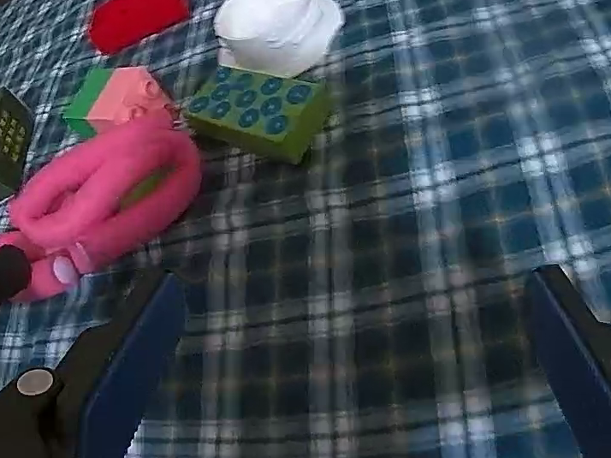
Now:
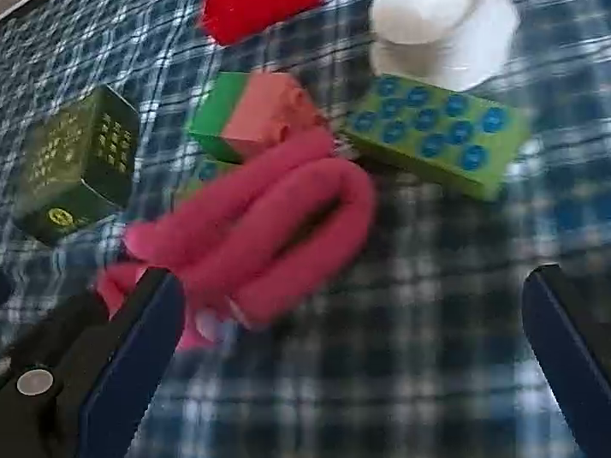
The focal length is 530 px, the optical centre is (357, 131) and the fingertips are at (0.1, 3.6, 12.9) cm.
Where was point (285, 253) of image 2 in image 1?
[120, 211]
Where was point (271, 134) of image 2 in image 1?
[123, 116]
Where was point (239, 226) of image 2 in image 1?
[83, 188]
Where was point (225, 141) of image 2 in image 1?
[90, 124]
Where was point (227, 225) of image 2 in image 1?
[74, 188]
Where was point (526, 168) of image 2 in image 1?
[330, 136]
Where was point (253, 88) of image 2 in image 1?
[115, 80]
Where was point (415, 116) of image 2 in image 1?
[238, 97]
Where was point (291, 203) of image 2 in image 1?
[128, 169]
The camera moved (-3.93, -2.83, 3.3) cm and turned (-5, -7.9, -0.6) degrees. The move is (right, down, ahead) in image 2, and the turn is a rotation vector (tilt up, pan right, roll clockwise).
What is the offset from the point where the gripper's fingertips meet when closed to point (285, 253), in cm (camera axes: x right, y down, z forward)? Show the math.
Same point in image 1: (120, 211)
Lens distortion: noticeable, but triangulation still works here
Without the rotation = (120, 211) rotated by (5, 7.9, 0.6) degrees = (204, 159)
Shift in y = 159 - 253 = -94 px
Pixels from centre = 159 - 131 = 28 px
Depth = (focal length · move down - pixels from centre · move ahead) / shift = (530 · (-2.83) - 28 · 3.3) / (-94) = (-1499.9 - 92.4) / (-94) = -1592.3 / (-94) = 16.9 cm
Right of the camera = (x - centre x) · depth / focal length = (285 - 357) · 16.9 / 530 = -2.3 cm
Down from the camera = (y - centre y) · depth / focal length = (253 - 131) · 16.9 / 530 = 3.9 cm
From the fingertips = (right, down, depth) - fingertips = (-2.3, 3.9, 16.9) - (0.1, 3.6, 12.9) = (-2.4, 0.3, 4.0) cm
Between the fingers? no
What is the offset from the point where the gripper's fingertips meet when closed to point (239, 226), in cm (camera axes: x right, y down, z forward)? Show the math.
Same point in image 1: (83, 188)
Lens distortion: noticeable, but triangulation still works here
Without the rotation = (83, 188) rotated by (5, 7.9, 0.6) degrees = (171, 137)
Shift in y = 137 - 226 = -89 px
Pixels from centre = 137 - 131 = 6 px
Depth = (focal length · move down - pixels from centre · move ahead) / shift = (530 · (-2.83) - 6 · 3.3) / (-89) = (-1499.9 - 19.8) / (-89) = -1519.7 / (-89) = 17.1 cm
Right of the camera = (x - centre x) · depth / focal length = (239 - 357) · 17.1 / 530 = -3.8 cm
Down from the camera = (y - centre y) · depth / focal length = (226 - 131) · 17.1 / 530 = 3.1 cm
From the fingertips = (right, down, depth) - fingertips = (-3.8, 3.1, 17.1) - (0.1, 3.6, 12.9) = (-3.9, -0.5, 4.2) cm
Between the fingers? no
